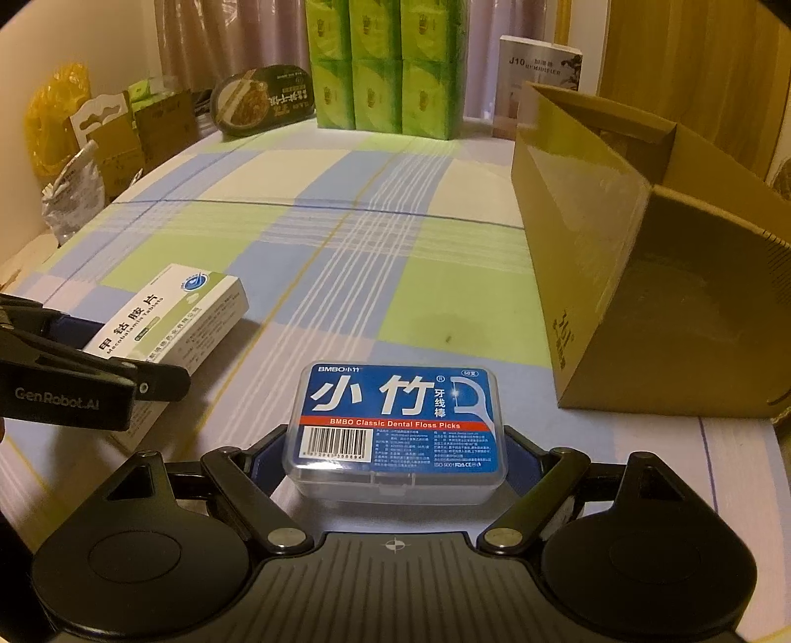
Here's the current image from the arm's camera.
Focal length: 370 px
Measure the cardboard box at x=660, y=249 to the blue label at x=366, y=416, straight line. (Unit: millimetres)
128

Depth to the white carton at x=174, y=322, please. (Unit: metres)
0.185

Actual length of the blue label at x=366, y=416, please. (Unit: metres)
0.068

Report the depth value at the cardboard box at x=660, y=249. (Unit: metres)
0.112

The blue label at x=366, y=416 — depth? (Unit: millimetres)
126

